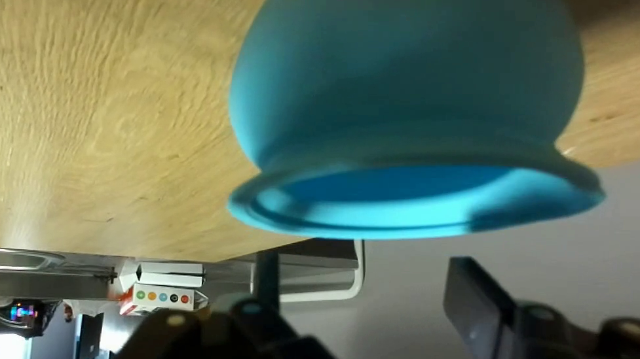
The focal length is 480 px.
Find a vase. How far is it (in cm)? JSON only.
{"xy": [411, 91], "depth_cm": 10.1}
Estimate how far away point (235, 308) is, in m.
0.123
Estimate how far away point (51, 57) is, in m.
0.197
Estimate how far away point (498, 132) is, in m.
0.099
